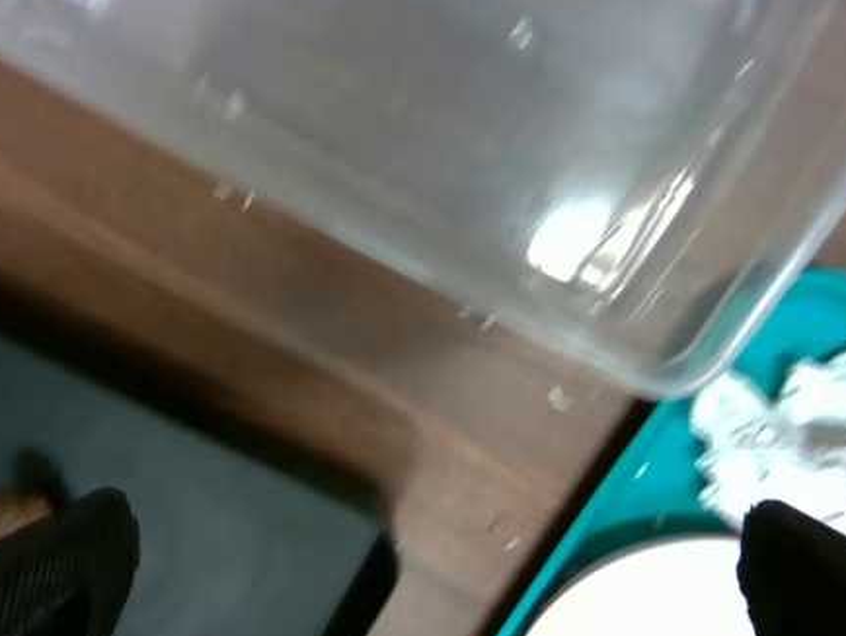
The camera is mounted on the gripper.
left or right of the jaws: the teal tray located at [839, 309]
right
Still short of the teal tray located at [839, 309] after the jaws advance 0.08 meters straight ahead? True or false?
true
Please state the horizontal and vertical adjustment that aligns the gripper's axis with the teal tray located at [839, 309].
right by 0.175 meters / down by 0.052 meters
